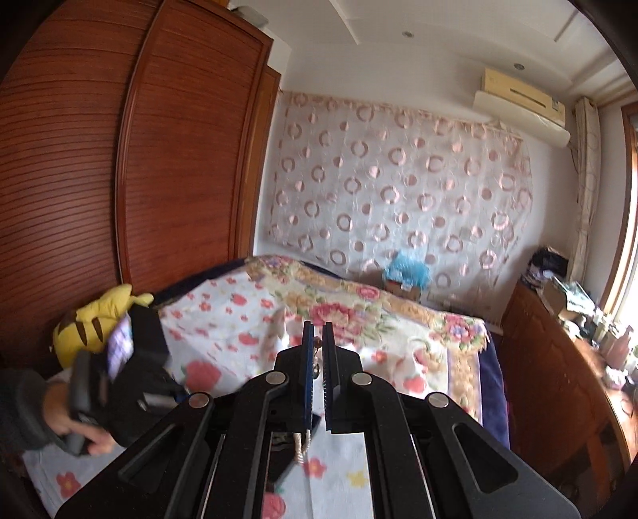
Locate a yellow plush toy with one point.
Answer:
(96, 315)

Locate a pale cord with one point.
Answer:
[300,447]

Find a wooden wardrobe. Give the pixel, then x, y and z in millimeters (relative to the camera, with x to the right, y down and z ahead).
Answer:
[120, 160], at (-692, -381, 587)

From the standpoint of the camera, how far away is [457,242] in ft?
5.654

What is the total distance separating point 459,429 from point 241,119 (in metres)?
1.399

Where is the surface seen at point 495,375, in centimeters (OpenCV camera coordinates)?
(80.3, 47.7, 81.5)

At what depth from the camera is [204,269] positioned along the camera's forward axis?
123.1 cm

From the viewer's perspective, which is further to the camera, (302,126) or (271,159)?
(271,159)

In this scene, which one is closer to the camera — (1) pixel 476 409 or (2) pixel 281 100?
(1) pixel 476 409

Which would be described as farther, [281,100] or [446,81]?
[281,100]

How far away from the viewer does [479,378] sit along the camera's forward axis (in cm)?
80.5

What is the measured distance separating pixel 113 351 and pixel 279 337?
763 mm

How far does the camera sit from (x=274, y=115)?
1994mm

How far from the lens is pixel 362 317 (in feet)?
3.851

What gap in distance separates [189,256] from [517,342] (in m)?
2.188

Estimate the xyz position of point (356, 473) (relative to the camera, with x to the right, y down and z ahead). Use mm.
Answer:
(56, 292, 259)

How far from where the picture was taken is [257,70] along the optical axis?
98.4cm

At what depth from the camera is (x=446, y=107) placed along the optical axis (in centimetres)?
144.4

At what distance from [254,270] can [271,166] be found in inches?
51.26

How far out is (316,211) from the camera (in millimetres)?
2130
